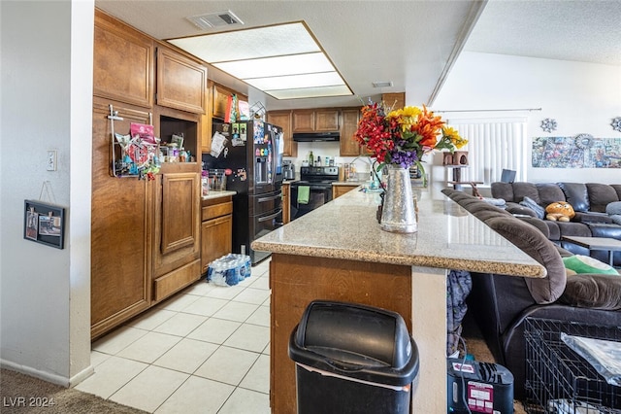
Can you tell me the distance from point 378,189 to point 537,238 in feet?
5.66

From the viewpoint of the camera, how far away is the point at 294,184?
17.3 feet

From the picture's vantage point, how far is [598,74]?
15.7 ft

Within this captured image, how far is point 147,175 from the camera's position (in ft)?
7.50

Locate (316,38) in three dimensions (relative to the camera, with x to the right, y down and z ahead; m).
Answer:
(0.05, -1.38, 2.51)

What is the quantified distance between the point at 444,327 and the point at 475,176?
5.01 meters

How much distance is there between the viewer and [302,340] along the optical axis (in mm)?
904

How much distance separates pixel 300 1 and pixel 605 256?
4.20 m

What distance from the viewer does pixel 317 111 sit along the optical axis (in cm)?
539

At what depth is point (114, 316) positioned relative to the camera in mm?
2129

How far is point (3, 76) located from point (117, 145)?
0.64 metres

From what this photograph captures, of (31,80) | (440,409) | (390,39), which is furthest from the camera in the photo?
(390,39)

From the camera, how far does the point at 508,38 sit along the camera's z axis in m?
4.37

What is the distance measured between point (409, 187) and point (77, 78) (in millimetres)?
1748

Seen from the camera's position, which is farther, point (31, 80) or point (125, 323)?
point (125, 323)

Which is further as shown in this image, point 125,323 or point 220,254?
point 220,254

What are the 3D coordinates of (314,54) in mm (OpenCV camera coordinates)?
(41, -1442, 2904)

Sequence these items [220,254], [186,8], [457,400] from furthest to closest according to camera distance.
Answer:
[220,254] > [186,8] > [457,400]

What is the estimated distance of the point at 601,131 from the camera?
4.82m

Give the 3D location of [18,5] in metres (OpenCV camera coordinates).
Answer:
(-1.59, -1.10, 1.67)

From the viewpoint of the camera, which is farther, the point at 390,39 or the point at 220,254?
the point at 220,254

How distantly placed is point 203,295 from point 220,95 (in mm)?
2433

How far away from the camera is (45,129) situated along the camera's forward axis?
1631 millimetres
